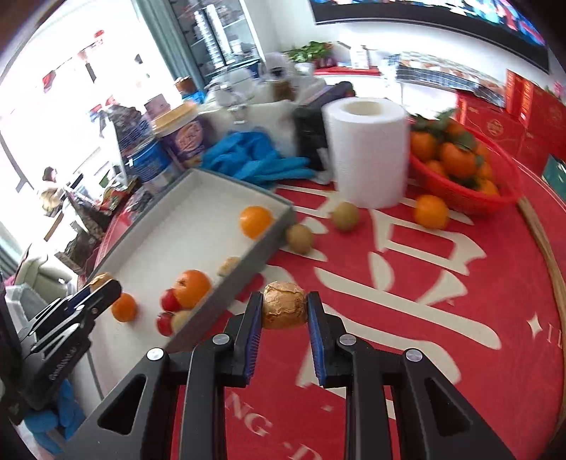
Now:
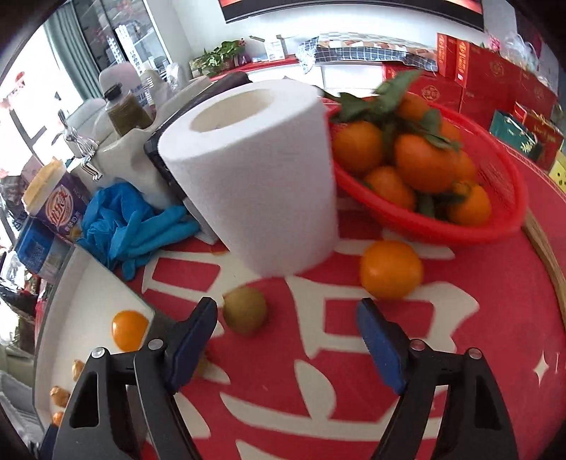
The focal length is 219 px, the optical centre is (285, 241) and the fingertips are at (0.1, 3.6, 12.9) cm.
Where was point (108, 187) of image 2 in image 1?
[245, 132]
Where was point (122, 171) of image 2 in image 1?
[267, 123]
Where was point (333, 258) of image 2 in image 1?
[398, 206]
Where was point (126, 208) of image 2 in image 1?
[261, 148]
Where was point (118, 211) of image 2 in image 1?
[249, 150]
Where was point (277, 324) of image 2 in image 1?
[362, 231]
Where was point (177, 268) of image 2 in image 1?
[293, 195]
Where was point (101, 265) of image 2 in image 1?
[229, 181]
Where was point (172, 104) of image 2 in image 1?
[307, 92]
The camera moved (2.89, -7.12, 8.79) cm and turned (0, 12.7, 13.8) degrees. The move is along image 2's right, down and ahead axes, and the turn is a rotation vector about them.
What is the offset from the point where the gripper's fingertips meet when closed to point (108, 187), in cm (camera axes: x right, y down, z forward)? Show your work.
Match in image 1: (245, 132)
Lens distortion: too large to triangulate
Depth by eye ≈ 15.4 cm
Right of the camera ≈ -17.1 cm
Down from the camera ≈ -5.2 cm
Offset = (right, down, depth) − fingertips = (-17.1, -5.2, 15.4) − (0.1, 3.6, 12.9) = (-17.2, -8.8, 2.5) cm
Would the fingertips close on that exact spot? no
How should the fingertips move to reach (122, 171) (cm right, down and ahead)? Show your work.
Match in image 1: (267, 123)
Lens distortion: too large to triangulate
Depth by eye ≈ 13.6 cm
Right of the camera ≈ -13.4 cm
Down from the camera ≈ -5.8 cm
Offset = (right, down, depth) − fingertips = (-13.4, -5.8, 13.6) − (0.1, 3.6, 12.9) = (-13.5, -9.4, 0.7) cm
Would the fingertips close on that exact spot? no
